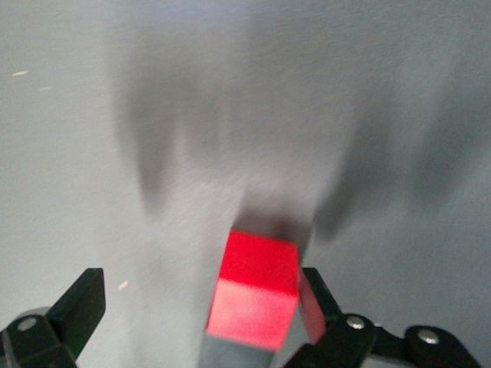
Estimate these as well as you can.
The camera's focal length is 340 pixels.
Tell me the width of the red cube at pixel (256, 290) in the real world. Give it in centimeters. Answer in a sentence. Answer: I'd estimate 3.3cm.
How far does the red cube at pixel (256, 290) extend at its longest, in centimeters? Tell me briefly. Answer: Approximately 4.8cm.
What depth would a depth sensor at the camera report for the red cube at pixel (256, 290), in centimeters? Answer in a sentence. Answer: That's 13.6cm.
